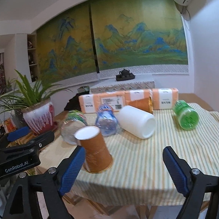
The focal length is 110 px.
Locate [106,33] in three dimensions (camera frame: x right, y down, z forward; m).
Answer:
(-0.087, -1.241, 1.579)

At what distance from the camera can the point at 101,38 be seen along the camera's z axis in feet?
5.383

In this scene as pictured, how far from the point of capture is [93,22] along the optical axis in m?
1.545

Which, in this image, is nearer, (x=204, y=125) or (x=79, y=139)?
(x=79, y=139)

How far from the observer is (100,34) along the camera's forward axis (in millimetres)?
1614

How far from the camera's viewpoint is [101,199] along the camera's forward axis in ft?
0.678

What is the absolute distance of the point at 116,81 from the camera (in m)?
1.416

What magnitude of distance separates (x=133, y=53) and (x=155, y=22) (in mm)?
652

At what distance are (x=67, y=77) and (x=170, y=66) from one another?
183.9 centimetres

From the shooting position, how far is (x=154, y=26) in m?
1.320

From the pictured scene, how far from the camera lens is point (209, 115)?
1.060 feet

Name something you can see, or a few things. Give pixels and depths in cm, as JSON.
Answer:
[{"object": "orange paper cup", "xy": [95, 150], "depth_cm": 20.7}, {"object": "table", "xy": [158, 154], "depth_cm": 23.1}, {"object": "green bottle", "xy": [186, 115], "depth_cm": 27.0}, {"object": "white container", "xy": [137, 122], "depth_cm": 27.5}]

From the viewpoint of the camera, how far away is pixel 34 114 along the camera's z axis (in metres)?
0.398

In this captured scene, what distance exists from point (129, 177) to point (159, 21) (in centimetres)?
195.8

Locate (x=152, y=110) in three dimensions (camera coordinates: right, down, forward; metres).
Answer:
(0.163, 0.003, 0.420)

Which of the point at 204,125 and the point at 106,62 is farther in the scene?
the point at 106,62

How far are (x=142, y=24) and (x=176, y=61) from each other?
789mm

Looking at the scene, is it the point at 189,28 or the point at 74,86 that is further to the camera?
the point at 74,86
